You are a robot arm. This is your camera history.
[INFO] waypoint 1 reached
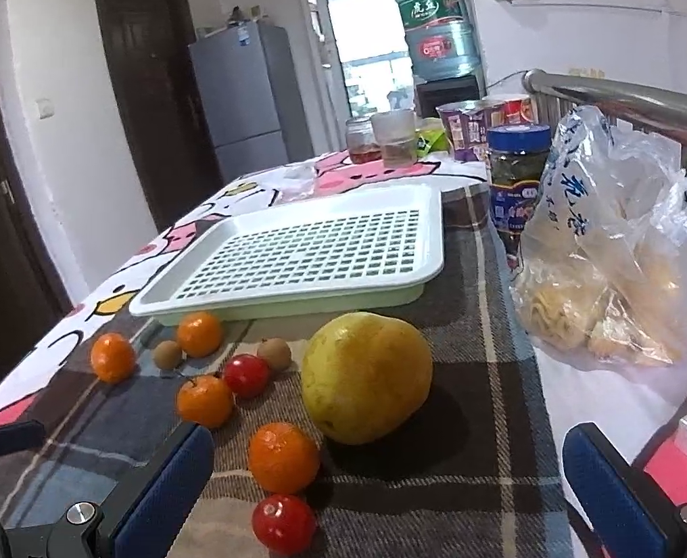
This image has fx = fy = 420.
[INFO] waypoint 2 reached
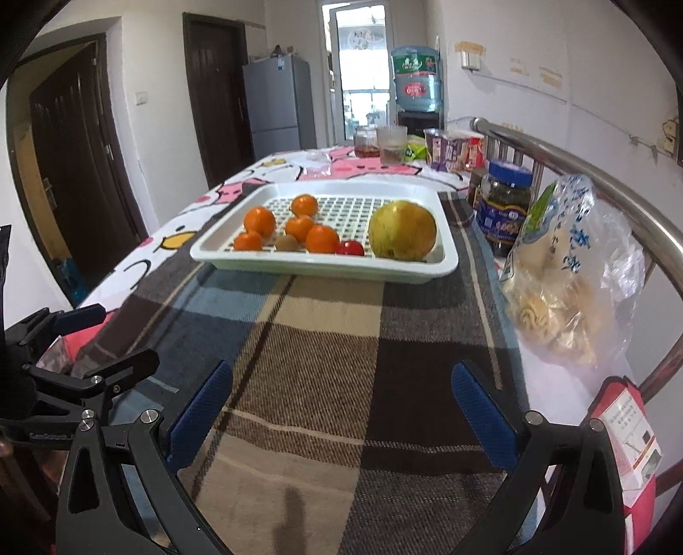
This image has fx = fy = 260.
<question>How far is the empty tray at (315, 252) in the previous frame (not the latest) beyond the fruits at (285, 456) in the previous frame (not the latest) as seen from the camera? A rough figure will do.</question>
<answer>~27 cm</answer>
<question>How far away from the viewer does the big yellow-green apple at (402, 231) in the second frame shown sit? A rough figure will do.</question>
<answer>~24 cm</answer>
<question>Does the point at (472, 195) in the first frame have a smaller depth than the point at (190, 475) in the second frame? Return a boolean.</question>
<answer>false</answer>
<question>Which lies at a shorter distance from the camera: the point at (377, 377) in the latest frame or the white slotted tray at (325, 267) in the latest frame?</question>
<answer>the point at (377, 377) in the latest frame</answer>
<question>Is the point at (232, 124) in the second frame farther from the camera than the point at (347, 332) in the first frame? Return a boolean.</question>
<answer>true</answer>
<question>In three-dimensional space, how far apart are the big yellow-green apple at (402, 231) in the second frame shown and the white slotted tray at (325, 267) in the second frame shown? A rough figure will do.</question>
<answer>~8 cm</answer>
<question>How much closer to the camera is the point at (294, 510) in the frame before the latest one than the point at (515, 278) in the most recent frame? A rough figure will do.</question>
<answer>6 cm</answer>
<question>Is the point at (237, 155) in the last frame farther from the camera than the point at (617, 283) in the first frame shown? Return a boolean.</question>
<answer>true</answer>
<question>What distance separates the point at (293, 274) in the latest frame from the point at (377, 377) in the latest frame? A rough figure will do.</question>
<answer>~16 cm</answer>
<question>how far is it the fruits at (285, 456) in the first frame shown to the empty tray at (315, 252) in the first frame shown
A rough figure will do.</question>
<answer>~29 cm</answer>
